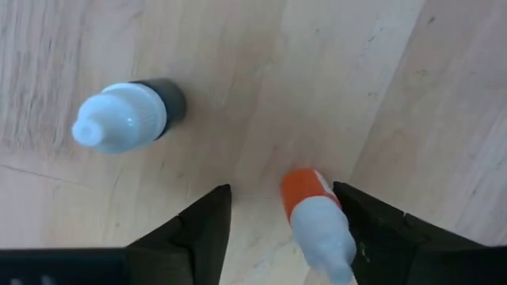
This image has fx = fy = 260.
Question: Looking at this frame, should the TCP go left to align with the dark bottle at pixel 130,119? Write 1 for yes and 0 for no.
Answer: 1

Question: Which side of the fingers is the small orange bottle at pixel 305,197 on, and how far over? Reply in plain English.
Answer: Around 0.6 centimeters right.

Question: The dark bottle at pixel 130,119: how far above or below the gripper axis, as the wrist camera sees it? Reply in plain English.
Answer: Jog 4.0 centimeters up.

